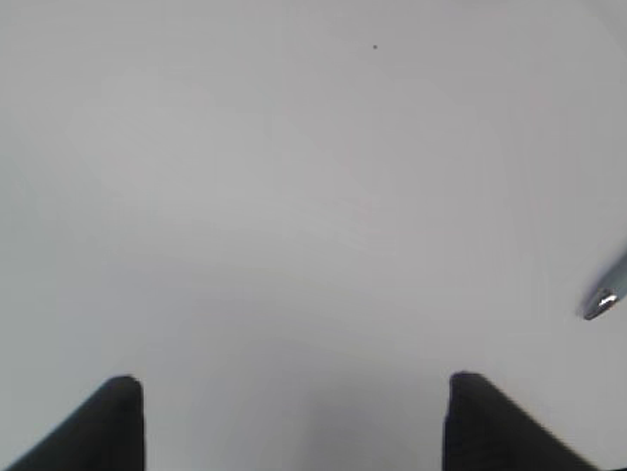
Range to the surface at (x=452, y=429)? The depth is 0.115m.
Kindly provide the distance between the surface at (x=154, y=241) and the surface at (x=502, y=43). It comes to 0.191m.
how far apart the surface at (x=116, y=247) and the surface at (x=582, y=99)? About 0.233m apart.
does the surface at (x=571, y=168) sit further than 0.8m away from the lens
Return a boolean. False
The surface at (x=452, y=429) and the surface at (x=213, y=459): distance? That's roughly 0.236m.
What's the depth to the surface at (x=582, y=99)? About 0.341m from the camera.
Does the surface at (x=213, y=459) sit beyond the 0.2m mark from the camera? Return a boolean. True
